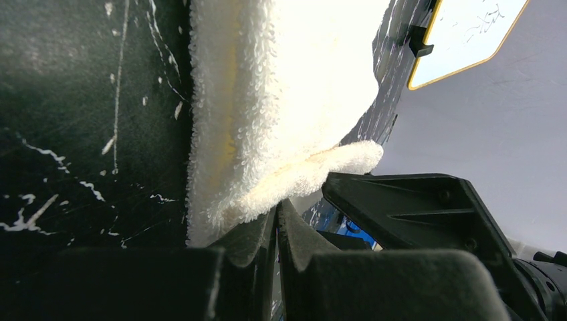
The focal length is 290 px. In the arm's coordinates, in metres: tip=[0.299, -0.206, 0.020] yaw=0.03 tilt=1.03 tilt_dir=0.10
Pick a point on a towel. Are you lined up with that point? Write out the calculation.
Towel: pixel (286, 83)
Where the gripper would land if lowered straight down: (257, 191)
Error right in the picture ≈ 0.005 m
Error up in the picture ≈ 0.066 m
Picture right, in the arm's axes = (cos(yaw), sin(yaw)) = (cos(0.03), sin(0.03)) = (1.000, 0.030)
Picture up, in the arm's axes = (-sin(yaw), cos(yaw)) = (-0.030, 1.000)
Move = error right × picture right + error up × picture up = 0.005 × (1.000, 0.030) + 0.066 × (-0.030, 1.000) = (0.003, 0.066) m
Goal = tip + move = (0.299, -0.206) + (0.003, 0.066) = (0.302, -0.140) m
Distance to move = √(0.003² + 0.066²) = 0.066 m
Lined up (within 0.02 m)? 0.066 ≥ 0.02, so no
